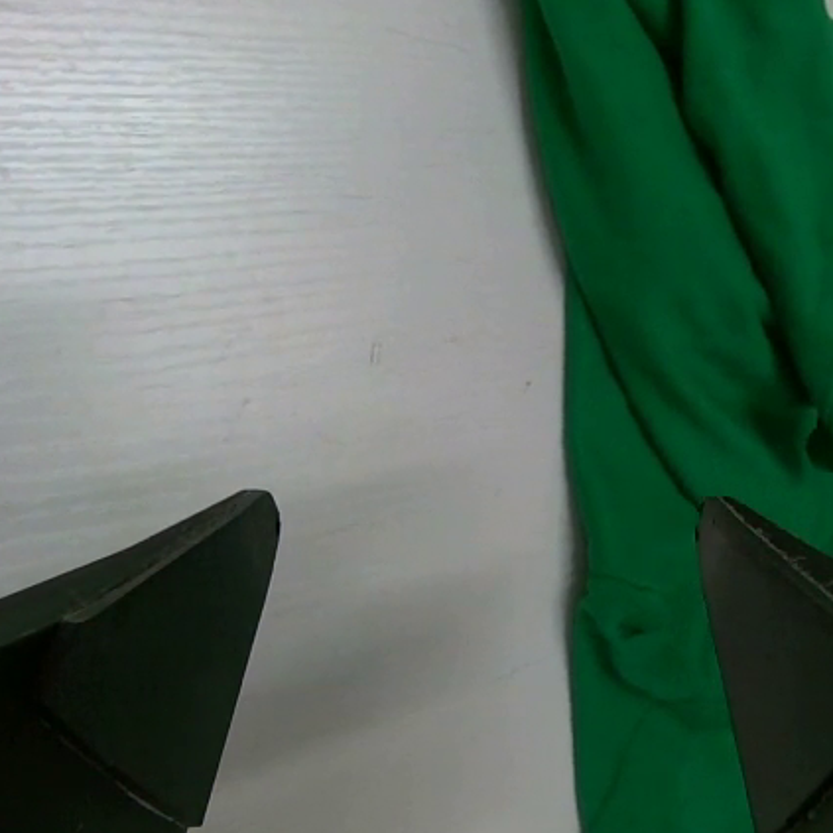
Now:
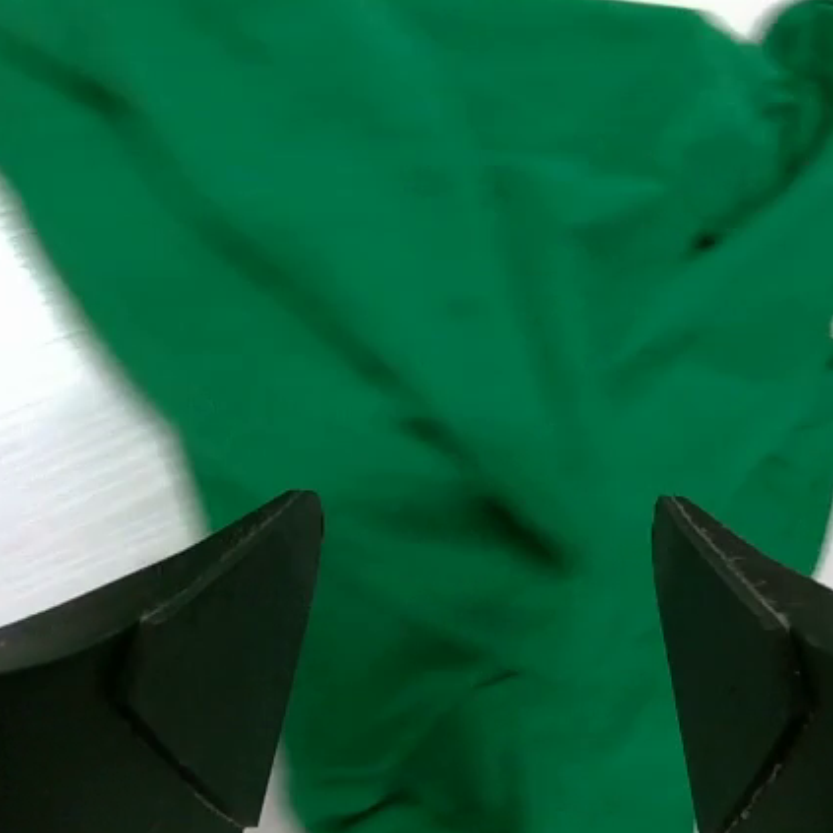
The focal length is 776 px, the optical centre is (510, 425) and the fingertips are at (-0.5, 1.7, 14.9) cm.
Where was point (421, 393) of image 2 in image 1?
[784, 299]
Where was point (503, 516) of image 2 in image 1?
[776, 423]
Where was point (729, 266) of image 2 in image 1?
out of view
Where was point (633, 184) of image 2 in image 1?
out of view
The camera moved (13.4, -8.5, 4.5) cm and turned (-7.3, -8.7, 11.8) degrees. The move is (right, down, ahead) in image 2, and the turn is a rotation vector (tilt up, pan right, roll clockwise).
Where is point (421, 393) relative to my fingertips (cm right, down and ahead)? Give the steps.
In image 1: (784, 299)
Lens distortion: small
Corrected for the turn = (784, 299) rotated by (7.3, 8.7, -11.8) degrees = (891, 110)
Shift in x = 891 − 421 = 470 px
Pixels from centre = 891 − 510 = 381 px
Depth = (focal length × move right − pixels from centre × move ahead) ÷ shift = (776 × 13.4 − 381 × 4.5) ÷ 470 = (10398.4 − 1714.5) ÷ 470 = 8683.9 ÷ 470 = 18.5 cm
Right of the camera = (x − centre x) × depth ÷ focal length = (421 − 510) × 18.5 ÷ 776 = -2.1 cm
Down from the camera = (y − centre y) × depth ÷ focal length = (393 − 425) × 18.5 ÷ 776 = -0.8 cm
From the fingertips = (right, down, depth) − fingertips = (-2.1, -0.8, 18.5) − (-0.5, 1.7, 14.9) = (-1.6, -2.5, 3.6) cm
Between the fingers? no
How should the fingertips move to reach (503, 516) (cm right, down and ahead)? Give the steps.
In image 1: (776, 423)
Lens distortion: small
Corrected for the turn = (776, 423) rotated by (7.3, 8.7, -11.8) degrees = (903, 249)
Shift in x = 903 − 503 = 400 px
Pixels from centre = 903 − 510 = 393 px
Depth = (focal length × move right − pixels from centre × move ahead) ÷ shift = (776 × 13.4 − 393 × 4.5) ÷ 400 = (10398.4 − 1768.5) ÷ 400 = 8629.9 ÷ 400 = 21.6 cm
Right of the camera = (x − centre x) × depth ÷ focal length = (503 − 510) × 21.6 ÷ 776 = -0.2 cm
Down from the camera = (y − centre y) × depth ÷ focal length = (516 − 425) × 21.6 ÷ 776 = 2.5 cm
From the fingertips = (right, down, depth) − fingertips = (-0.2, 2.5, 21.6) − (-0.5, 1.7, 14.9) = (0.3, 0.8, 6.7) cm
Between the fingers? no
